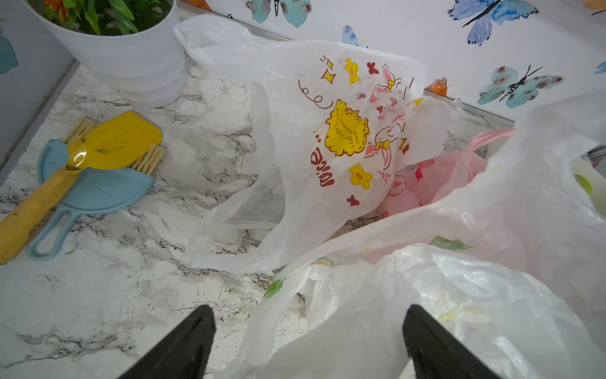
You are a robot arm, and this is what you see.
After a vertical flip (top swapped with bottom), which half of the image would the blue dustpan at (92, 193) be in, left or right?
Left

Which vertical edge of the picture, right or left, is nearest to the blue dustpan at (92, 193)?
Left

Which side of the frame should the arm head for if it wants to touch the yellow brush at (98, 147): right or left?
Left

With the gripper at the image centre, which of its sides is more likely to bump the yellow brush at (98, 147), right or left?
Left

